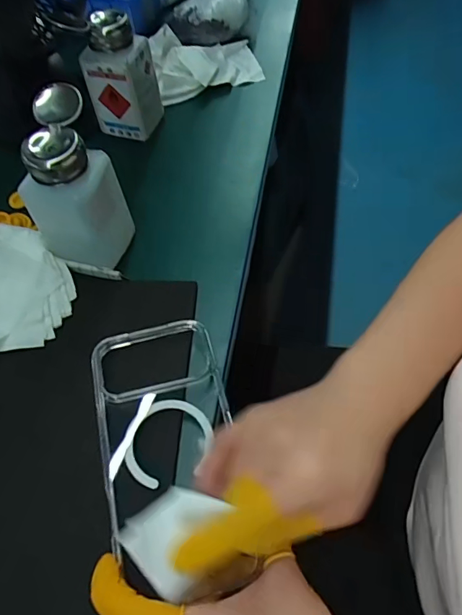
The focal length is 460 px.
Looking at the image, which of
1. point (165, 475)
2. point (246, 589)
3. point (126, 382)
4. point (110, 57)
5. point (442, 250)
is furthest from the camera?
point (110, 57)

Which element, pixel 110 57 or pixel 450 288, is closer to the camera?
pixel 450 288

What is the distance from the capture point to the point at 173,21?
0.505 m

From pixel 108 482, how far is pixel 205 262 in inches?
8.33

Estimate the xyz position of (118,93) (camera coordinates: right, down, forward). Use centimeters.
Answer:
(-10.1, -19.2, 40.9)

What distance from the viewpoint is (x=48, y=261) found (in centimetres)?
35.6

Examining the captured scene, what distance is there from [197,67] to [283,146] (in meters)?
0.301

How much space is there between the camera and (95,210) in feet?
1.081

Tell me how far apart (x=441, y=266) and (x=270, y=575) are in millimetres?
238

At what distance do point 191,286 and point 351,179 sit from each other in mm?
1200

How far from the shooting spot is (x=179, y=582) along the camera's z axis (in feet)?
0.757

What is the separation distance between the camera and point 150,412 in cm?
29.3

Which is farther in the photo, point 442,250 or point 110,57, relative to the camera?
point 110,57

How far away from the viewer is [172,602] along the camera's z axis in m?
0.229

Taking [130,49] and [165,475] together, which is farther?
[130,49]

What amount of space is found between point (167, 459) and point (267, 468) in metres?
0.074

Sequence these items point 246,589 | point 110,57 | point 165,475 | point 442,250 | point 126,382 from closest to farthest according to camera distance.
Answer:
point 246,589, point 165,475, point 126,382, point 442,250, point 110,57

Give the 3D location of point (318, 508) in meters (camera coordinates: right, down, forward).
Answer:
(0.044, 0.102, 0.230)

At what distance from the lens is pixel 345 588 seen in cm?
36.6

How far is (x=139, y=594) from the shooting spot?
229mm

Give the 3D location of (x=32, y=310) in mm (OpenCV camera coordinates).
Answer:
(-147, 2, 337)

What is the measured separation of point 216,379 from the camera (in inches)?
12.13

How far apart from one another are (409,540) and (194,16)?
56.2 centimetres
